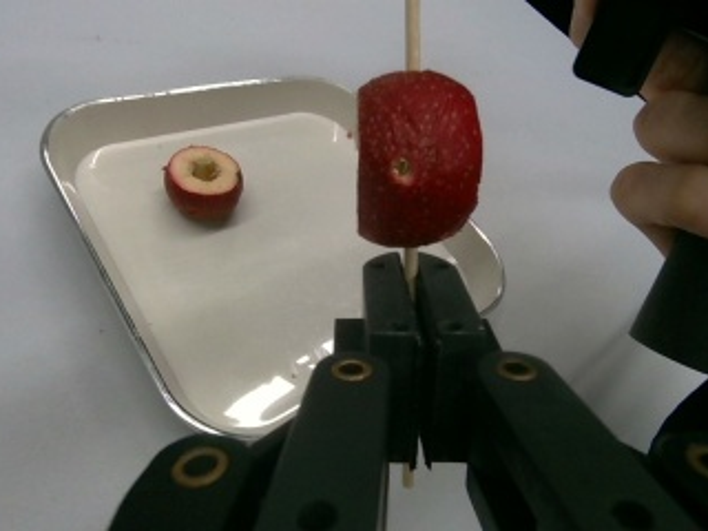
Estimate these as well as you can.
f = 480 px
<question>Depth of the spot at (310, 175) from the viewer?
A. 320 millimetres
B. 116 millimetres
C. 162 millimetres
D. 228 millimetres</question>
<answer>D. 228 millimetres</answer>
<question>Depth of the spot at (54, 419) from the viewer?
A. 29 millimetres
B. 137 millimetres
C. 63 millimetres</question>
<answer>B. 137 millimetres</answer>
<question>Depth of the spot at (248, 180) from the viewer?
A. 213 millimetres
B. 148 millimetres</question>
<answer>A. 213 millimetres</answer>
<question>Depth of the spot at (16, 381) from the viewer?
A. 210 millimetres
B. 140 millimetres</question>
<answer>B. 140 millimetres</answer>
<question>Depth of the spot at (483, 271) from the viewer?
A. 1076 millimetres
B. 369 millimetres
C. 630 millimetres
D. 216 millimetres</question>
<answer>D. 216 millimetres</answer>
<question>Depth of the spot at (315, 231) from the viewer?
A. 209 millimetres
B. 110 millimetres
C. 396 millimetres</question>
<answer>A. 209 millimetres</answer>
